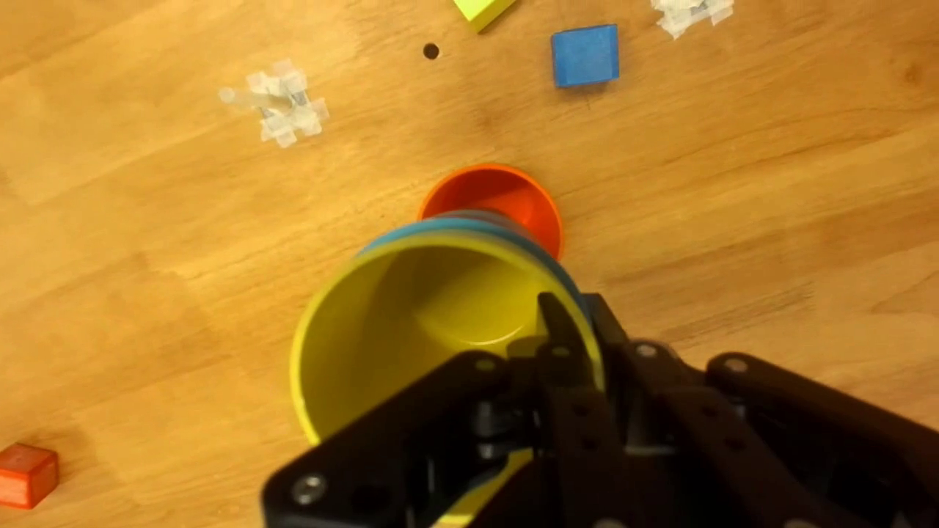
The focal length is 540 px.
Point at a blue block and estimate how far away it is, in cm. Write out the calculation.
Pixel: (585, 48)
Opposite edges: (553, 60), (617, 52)
Size in the image = sqrt((617 - 553)^2 + (60 - 52)^2) = 64 px
Physical size: about 3.6 cm
Distance = focal length * physical size / size in the image = 540 * 3.6 / 64 = 30.4 cm
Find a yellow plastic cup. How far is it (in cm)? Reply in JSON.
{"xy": [431, 298], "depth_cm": 23.3}
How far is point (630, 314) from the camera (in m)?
0.381
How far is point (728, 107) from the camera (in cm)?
33.2
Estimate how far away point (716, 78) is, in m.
0.327
